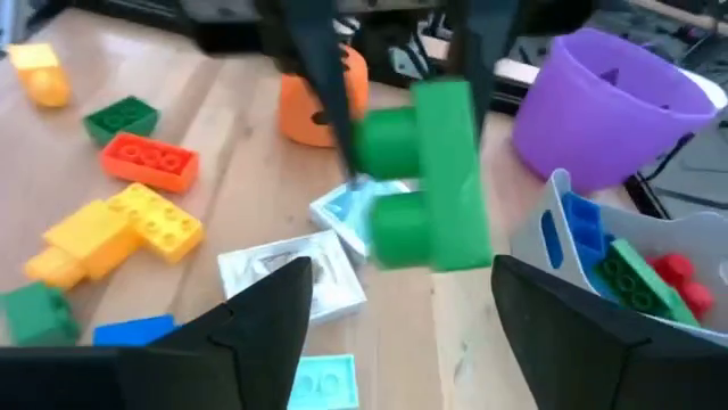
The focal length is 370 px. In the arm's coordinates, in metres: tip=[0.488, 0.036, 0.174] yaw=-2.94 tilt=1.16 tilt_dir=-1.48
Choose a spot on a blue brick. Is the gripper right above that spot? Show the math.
Blue brick: pixel (138, 331)
Spot straight below the gripper: below the image
Offset right in the image ~ -0.110 m
Offset up in the image ~ 0.030 m
Image right, in the arm's axes = (cos(yaw), sin(yaw)) = (cos(-2.94), sin(-2.94)) = (-0.980, -0.200)
Image up, in the arm's axes = (-sin(yaw), cos(yaw)) = (0.200, -0.980)
Move = offset right * image right + offset up * image up = -0.110 * (-0.980, -0.200) + 0.030 * (0.200, -0.980) = (0.114, -0.007) m
New position = tip + move = (0.488, 0.036) + (0.114, -0.007) = (0.602, 0.029) m
Distance to move = sqrt(0.114**2 + (-0.007)**2) = 0.114 m
Lined up (within 0.02 m)? 0.114 >= 0.02, so no
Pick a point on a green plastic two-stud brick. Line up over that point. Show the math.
Green plastic two-stud brick: pixel (415, 140)
Spot straight below the gripper: below the image
Offset right in the image ~ 0.001 m
Offset up in the image ~ 0.036 m
Image right, in the arm's axes = (cos(yaw), sin(yaw)) = (cos(-2.94), sin(-2.94)) = (-0.980, -0.200)
Image up, in the arm's axes = (-sin(yaw), cos(yaw)) = (0.200, -0.980)
Move = offset right * image right + offset up * image up = 0.001 * (-0.980, -0.200) + 0.036 * (0.200, -0.980) = (0.006, -0.035) m
New position = tip + move = (0.488, 0.036) + (0.006, -0.035) = (0.494, 0.001) m
Distance to move = sqrt(0.006**2 + (-0.035)**2) = 0.036 m
Lined up to begin with (within 0.02 m)? 0.036 >= 0.02, so no
